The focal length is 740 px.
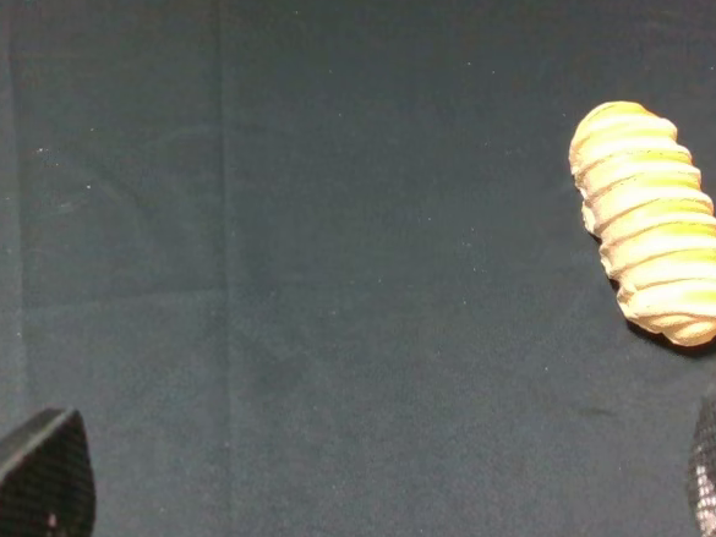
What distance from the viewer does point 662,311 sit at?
1.183ft

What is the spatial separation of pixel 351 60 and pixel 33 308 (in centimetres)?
24.1

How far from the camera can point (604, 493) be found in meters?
0.343

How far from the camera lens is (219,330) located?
373 millimetres

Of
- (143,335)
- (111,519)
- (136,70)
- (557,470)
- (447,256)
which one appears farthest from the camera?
(136,70)

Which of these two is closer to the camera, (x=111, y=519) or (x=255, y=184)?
(x=111, y=519)

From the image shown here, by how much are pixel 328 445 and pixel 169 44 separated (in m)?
0.276

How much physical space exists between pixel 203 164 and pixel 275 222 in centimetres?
5.7

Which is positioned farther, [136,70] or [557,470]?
[136,70]

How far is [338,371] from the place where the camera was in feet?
1.199

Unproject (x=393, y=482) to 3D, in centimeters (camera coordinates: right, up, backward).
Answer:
(1.6, -9.8, -34.0)

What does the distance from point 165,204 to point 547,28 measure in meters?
0.278

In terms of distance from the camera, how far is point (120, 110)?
1.446 feet

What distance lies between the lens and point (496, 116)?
1.497 ft

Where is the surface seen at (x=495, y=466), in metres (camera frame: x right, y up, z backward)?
(0.064, -0.092, -0.346)

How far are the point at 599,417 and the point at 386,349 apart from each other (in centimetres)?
10.8

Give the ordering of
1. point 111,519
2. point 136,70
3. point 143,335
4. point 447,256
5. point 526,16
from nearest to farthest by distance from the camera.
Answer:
point 111,519 → point 143,335 → point 447,256 → point 136,70 → point 526,16

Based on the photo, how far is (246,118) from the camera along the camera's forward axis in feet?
1.456

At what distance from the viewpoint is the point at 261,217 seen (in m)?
0.409

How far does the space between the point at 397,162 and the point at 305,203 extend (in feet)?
0.201

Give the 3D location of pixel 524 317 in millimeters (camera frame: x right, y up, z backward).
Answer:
(87, -26, -387)

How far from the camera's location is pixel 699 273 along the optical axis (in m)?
0.364

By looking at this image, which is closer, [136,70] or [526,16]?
[136,70]
